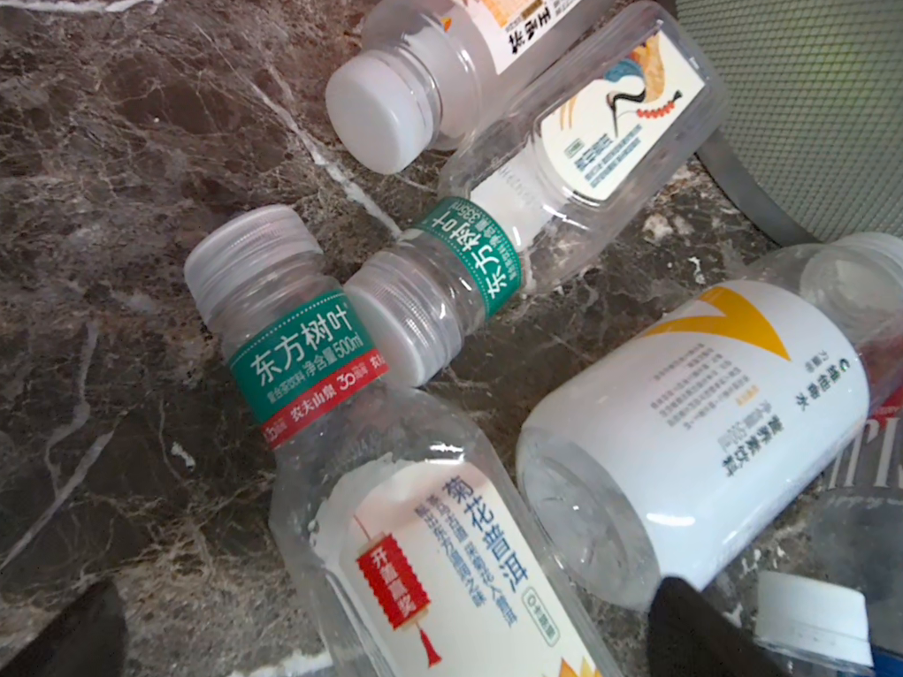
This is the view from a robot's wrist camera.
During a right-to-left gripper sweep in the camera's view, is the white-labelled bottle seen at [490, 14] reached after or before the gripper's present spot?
Before.
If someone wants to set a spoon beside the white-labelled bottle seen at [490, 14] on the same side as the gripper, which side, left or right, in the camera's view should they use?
Left.
